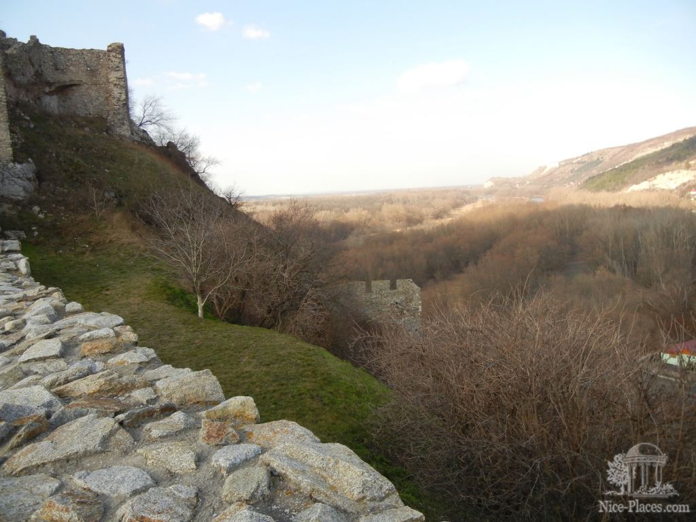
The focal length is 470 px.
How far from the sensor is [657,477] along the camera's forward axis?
9.09ft

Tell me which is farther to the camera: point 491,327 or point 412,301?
point 412,301

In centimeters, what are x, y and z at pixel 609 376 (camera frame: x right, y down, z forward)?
(185, 82, 332)

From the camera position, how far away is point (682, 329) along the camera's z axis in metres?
3.33

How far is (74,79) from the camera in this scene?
675 inches

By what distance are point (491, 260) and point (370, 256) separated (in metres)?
9.38

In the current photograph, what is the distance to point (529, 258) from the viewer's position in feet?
111

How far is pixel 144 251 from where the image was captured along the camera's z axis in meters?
11.8

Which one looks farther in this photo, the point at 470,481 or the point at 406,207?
the point at 406,207

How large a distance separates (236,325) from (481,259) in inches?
1249

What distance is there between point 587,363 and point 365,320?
15304mm

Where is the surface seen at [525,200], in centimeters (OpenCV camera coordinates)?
(2624, -888, 6906)

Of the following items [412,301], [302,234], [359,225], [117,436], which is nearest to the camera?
[117,436]

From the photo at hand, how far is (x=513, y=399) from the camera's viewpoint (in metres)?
3.31

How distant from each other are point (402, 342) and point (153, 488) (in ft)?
9.46

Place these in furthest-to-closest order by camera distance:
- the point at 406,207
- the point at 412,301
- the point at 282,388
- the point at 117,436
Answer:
the point at 406,207, the point at 412,301, the point at 282,388, the point at 117,436

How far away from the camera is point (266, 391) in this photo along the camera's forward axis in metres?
5.45

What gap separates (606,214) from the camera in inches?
1510

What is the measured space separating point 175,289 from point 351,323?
7539mm

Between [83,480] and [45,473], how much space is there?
238 mm

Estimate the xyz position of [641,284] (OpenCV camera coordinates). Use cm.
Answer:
(1730, 138, 2759)

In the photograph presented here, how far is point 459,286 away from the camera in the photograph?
1166 inches

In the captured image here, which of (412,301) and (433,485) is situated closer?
(433,485)
